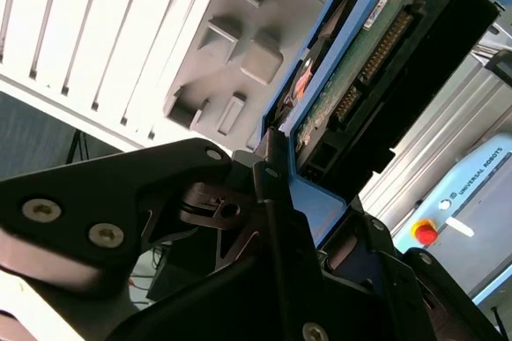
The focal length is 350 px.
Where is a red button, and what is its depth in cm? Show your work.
Pixel: (426, 234)
Endpoints: (418, 226), (433, 241)
Size in the image = √((433 − 418)² + (241 − 226)²) = 21 px
Physical size ≈ 3.1 cm
Depth = focal length × physical size ÷ size in the image = 350 × 3.1 ÷ 21 = 51.7 cm
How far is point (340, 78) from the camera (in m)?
0.133
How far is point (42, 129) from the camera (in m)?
1.335
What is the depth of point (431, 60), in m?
0.113
